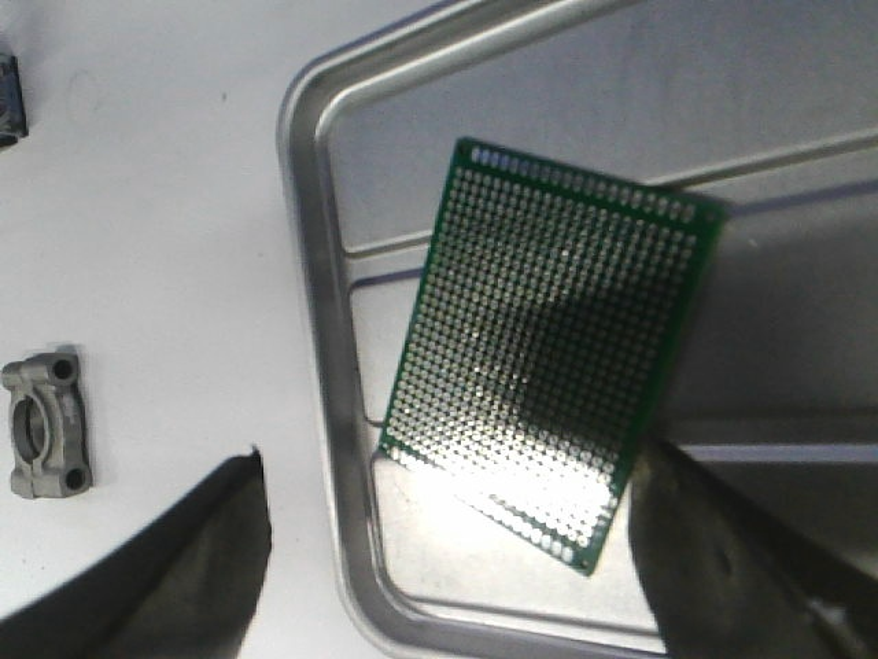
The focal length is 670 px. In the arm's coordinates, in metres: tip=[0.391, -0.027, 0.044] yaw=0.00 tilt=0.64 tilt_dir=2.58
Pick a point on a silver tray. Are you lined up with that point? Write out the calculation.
Silver tray: pixel (309, 275)
Going straight down, the gripper lands at: (538, 455)
Error right in the picture: about -0.061 m
Error up in the picture: about 0.040 m
Picture right, in the arm's axes = (cos(yaw), sin(yaw)) = (cos(0.00), sin(0.00)) = (1.000, 0.000)
Picture up, in the arm's axes = (-sin(yaw), cos(yaw)) = (0.000, 1.000)
Move = error right * picture right + error up * picture up = -0.061 * (1.000, 0.000) + 0.040 * (0.000, 1.000) = (-0.061, 0.040) m
New position = tip + move = (0.391, -0.027) + (-0.061, 0.040) = (0.330, 0.013) m
Distance to move = sqrt((-0.061)^2 + 0.040^2) = 0.073 m
Lined up (within 0.02 m)? 0.073 >= 0.02, so no
